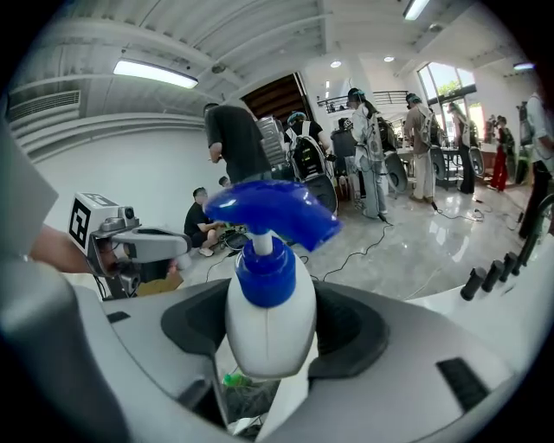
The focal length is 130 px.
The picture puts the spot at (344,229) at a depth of 1.51m.
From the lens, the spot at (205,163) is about 3.06m away.
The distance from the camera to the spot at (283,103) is 2.58m.
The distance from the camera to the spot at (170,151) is 2.16m.
